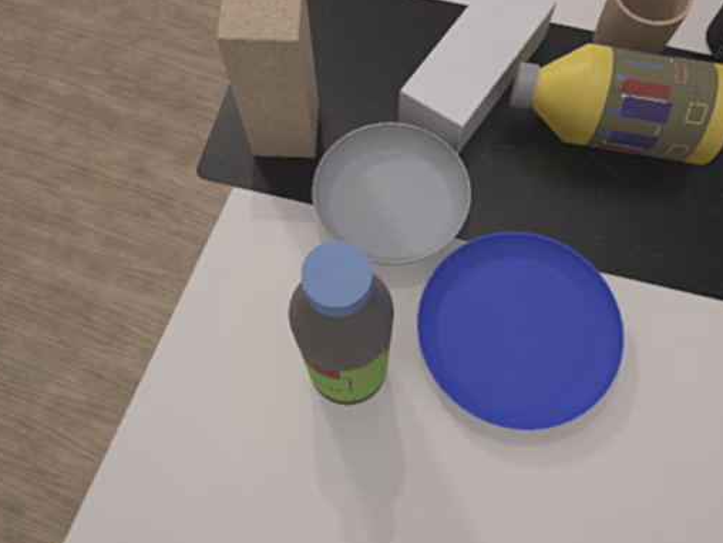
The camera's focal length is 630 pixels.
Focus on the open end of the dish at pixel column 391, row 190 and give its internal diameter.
Around 10.9 cm.
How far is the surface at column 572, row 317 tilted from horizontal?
Around 0°.
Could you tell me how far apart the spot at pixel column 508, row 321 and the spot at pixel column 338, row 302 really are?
Around 20.2 cm.
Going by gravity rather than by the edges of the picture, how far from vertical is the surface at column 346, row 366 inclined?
Around 2°.
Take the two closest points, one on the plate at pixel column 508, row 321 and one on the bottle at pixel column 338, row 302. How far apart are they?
Around 2.2 cm.
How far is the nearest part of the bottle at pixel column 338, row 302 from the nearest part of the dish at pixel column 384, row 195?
Around 4.3 cm.
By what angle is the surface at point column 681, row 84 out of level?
Around 11°.
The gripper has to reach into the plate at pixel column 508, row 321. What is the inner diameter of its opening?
Around 13.4 cm.
